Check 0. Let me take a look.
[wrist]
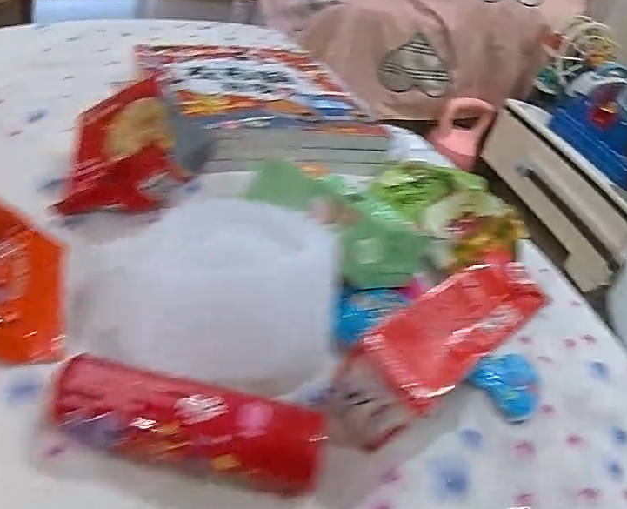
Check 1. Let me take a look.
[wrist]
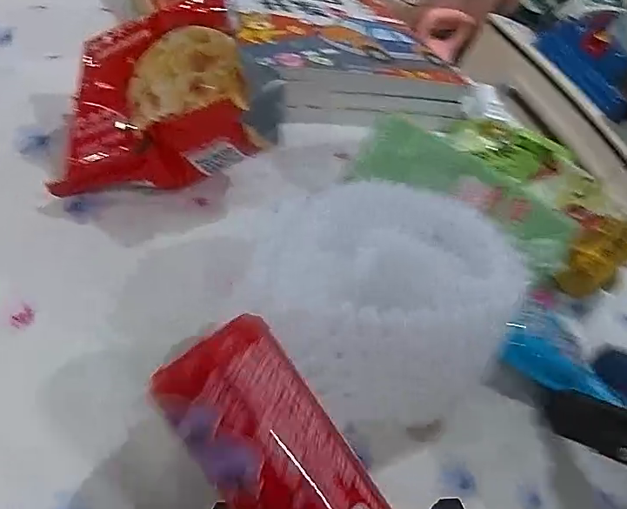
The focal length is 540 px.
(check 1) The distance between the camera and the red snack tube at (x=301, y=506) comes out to 9.3 centimeters.
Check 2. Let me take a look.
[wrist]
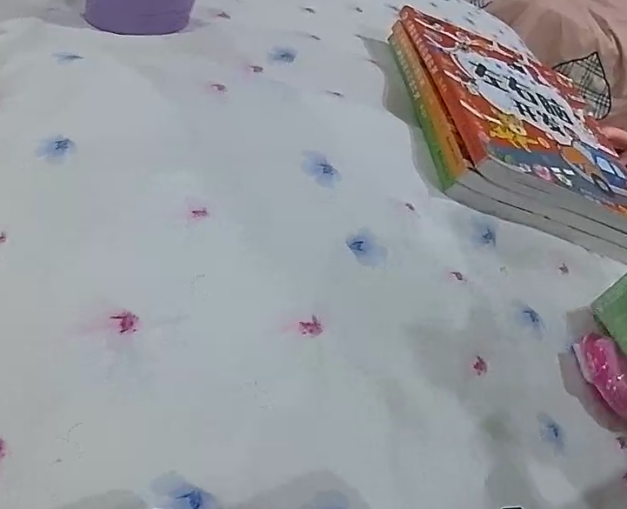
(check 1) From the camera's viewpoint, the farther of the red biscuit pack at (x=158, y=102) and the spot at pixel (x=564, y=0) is the spot at pixel (x=564, y=0).
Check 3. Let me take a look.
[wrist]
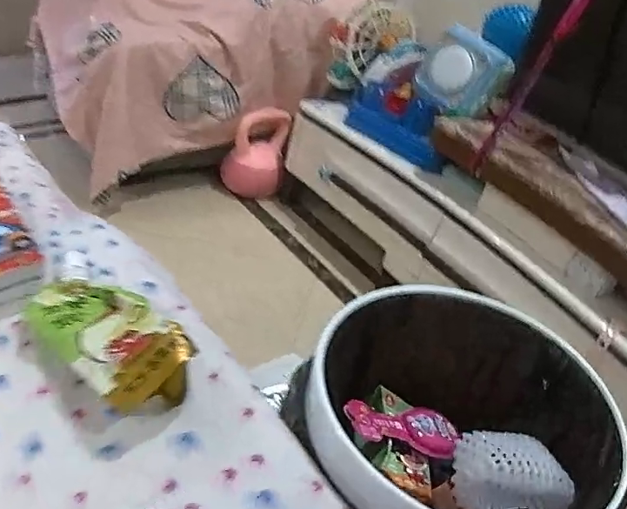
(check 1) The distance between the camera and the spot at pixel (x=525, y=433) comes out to 17.5 centimeters.
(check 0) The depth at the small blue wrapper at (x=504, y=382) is 23.1 centimeters.
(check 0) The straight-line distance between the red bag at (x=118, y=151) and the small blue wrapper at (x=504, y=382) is 22.3 centimeters.
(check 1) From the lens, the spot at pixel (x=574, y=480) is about 16.8 centimeters away.
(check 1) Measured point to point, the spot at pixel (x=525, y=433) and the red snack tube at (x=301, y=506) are 11.5 centimeters apart.
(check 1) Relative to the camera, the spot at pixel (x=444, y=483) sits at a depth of 15.1 centimeters.
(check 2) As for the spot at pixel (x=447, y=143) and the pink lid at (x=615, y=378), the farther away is the spot at pixel (x=447, y=143).
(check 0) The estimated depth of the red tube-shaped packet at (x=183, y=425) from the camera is 15.5 centimeters.
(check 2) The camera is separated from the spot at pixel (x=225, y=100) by 24.6 centimeters.
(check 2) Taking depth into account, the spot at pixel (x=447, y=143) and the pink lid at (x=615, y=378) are 13.9 centimeters apart.
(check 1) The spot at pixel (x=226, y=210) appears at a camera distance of 19.8 centimeters.
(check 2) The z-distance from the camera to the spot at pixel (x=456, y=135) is 26.1 centimeters.
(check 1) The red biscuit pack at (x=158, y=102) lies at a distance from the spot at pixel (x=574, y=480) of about 19.9 centimeters.
